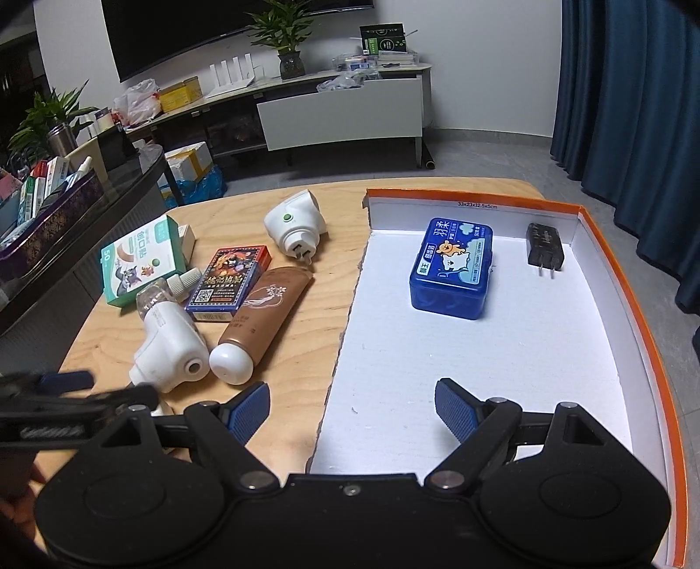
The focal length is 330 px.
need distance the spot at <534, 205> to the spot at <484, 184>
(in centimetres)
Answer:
Around 13.6 centimetres.
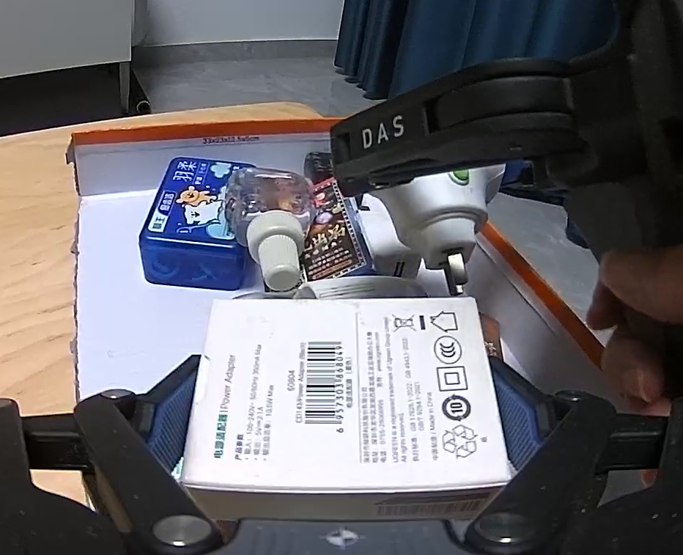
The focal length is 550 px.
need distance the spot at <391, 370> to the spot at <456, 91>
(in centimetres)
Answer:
Around 7.5 centimetres.
